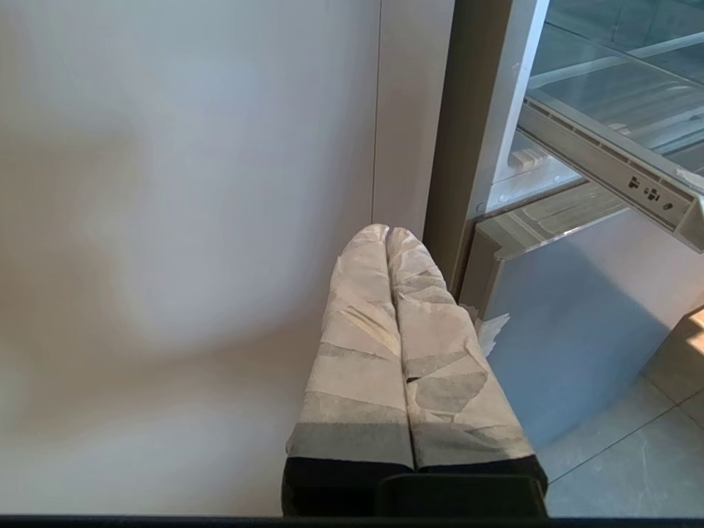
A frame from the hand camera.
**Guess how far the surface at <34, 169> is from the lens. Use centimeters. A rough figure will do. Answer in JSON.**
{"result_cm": 30}

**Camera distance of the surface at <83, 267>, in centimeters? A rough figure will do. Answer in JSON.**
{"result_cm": 36}

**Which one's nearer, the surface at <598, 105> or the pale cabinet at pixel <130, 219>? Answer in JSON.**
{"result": "pale cabinet at pixel <130, 219>"}

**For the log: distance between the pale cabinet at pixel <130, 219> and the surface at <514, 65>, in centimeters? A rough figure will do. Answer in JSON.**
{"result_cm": 34}

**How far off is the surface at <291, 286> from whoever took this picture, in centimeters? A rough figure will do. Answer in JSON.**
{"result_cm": 49}

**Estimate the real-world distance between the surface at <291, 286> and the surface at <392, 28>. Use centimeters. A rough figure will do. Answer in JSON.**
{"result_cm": 26}

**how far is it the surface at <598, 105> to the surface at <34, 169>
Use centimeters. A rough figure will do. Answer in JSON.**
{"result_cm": 58}

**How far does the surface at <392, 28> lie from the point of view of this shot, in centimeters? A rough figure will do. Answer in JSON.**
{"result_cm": 36}

